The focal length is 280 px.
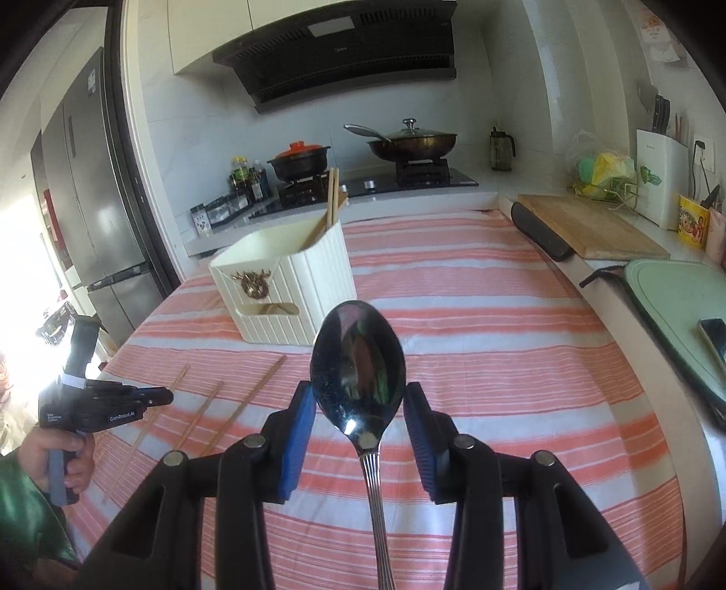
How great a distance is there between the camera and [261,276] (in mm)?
298

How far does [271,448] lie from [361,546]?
0.491 ft

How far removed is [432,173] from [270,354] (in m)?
0.80

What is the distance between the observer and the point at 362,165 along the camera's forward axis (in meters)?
1.15

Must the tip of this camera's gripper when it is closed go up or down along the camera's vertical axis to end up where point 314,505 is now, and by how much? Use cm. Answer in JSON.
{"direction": "down", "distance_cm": 11.7}

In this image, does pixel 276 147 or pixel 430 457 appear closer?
pixel 430 457

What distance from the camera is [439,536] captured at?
0.14m

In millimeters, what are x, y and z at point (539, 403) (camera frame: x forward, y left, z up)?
(212, -171, -84)

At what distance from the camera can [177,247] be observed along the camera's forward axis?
2.677 ft

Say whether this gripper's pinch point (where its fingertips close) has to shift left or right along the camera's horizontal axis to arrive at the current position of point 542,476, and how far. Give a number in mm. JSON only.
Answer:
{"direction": "right", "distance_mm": 51}

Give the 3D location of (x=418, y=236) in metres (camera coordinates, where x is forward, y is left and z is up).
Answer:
(0.579, -0.131, 0.168)

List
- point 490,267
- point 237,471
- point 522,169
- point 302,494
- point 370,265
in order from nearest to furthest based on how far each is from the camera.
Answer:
point 237,471 → point 302,494 → point 490,267 → point 370,265 → point 522,169

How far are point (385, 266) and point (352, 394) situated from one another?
15.65 inches

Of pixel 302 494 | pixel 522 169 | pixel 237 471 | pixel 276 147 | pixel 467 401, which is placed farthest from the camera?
pixel 276 147

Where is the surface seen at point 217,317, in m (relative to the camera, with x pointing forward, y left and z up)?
(0.453, 0.251, -0.007)

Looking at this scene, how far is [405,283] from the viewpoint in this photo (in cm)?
41.9

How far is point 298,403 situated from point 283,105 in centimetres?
139.4

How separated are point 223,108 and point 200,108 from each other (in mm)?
194

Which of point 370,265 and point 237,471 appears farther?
point 370,265

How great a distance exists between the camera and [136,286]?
93.3 cm

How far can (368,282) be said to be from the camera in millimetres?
453

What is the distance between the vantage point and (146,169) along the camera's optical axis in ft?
2.05

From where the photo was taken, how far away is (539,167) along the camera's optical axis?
0.69 meters

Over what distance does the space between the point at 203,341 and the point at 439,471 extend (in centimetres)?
43.2

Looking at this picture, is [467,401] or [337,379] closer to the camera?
[337,379]

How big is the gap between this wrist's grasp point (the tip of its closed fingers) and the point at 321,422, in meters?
0.15

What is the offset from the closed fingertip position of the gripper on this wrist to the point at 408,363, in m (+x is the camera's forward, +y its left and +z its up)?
(0.165, -0.053, -0.017)
